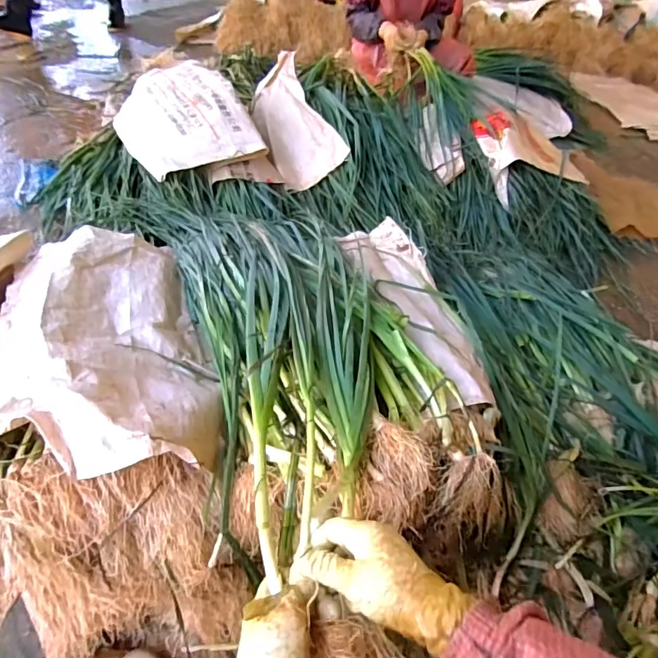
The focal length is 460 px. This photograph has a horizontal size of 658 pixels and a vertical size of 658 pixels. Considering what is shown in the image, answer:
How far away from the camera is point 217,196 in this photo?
1.183 meters

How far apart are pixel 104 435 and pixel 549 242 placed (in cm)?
137.3

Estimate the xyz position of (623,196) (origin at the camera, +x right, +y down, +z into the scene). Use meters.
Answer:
(1.125, -0.505, 1.746)

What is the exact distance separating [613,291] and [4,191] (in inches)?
76.78

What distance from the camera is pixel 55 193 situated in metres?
1.302

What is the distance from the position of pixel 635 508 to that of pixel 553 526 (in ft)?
0.552

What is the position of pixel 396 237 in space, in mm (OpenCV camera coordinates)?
(154, -208, 1036)

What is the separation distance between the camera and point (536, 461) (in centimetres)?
80.8

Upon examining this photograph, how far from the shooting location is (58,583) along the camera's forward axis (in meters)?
0.539

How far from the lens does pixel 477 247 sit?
135.8 centimetres

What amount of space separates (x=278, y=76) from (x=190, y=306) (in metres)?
0.994

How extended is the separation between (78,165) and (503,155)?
1314mm

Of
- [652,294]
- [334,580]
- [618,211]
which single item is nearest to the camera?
[334,580]

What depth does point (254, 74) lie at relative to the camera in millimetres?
2004

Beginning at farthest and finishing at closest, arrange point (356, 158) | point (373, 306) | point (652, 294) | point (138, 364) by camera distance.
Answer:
point (652, 294), point (356, 158), point (373, 306), point (138, 364)

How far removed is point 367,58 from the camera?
1.877 metres

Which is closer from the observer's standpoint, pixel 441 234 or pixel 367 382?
pixel 367 382

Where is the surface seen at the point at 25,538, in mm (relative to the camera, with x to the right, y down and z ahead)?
(-341, 235, 513)

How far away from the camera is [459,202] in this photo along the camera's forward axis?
1386 mm

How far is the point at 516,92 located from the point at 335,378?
2054mm

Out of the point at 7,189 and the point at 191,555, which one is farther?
the point at 7,189

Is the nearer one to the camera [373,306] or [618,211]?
[373,306]

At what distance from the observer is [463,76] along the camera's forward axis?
67.28 inches
